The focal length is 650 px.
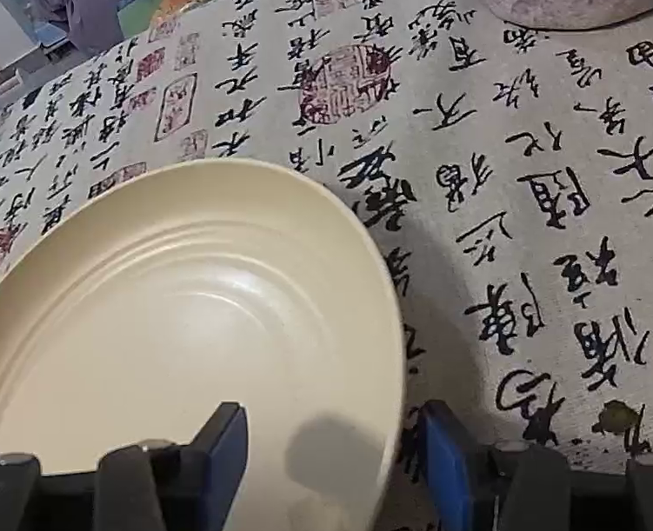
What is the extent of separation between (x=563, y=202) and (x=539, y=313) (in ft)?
0.139

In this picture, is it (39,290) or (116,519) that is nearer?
(116,519)

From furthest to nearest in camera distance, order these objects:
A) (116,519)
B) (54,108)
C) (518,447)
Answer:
(54,108)
(518,447)
(116,519)

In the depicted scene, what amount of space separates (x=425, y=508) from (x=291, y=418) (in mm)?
47

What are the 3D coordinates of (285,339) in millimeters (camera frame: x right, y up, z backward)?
(-13, -24, -206)

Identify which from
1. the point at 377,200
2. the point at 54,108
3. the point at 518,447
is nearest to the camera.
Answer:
the point at 518,447

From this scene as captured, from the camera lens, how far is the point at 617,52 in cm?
22.8

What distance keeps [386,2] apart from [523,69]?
10.5cm

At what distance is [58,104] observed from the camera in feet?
1.337

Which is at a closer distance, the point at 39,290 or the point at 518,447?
the point at 518,447

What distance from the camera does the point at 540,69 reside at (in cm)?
23.7

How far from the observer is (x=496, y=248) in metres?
0.198

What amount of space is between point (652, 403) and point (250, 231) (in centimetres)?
14.8

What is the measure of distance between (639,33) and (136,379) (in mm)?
239

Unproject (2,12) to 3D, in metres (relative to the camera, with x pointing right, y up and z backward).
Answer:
(-1.403, 1.093, -2.393)

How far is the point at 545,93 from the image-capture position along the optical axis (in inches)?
8.99

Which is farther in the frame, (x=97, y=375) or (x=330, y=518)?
(x=97, y=375)

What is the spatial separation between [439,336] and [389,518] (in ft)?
0.192

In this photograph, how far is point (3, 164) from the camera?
1.285ft

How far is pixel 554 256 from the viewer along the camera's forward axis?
18.9 cm

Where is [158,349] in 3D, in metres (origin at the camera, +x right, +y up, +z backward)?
(-0.062, -0.031, -0.232)

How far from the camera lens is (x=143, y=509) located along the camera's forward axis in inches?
2.85

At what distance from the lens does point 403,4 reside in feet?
1.002
